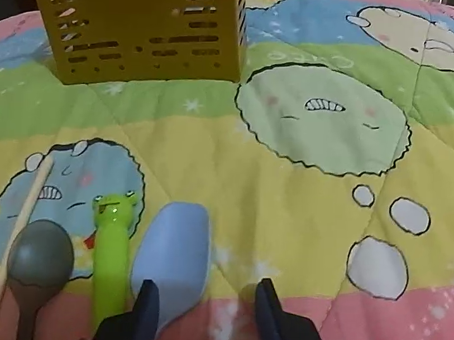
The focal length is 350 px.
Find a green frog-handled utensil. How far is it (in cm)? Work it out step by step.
Location: (112, 210)
Edges: (93, 261), (129, 261)
Span in the image = 129 - 93 = 36 px
Actual span: about 1.5 cm
Depth = focal length * actual span / span in the image = 350 * 1.5 / 36 = 14.6 cm
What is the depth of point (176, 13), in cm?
20.9
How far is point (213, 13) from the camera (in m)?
0.204
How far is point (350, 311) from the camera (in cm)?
12.1
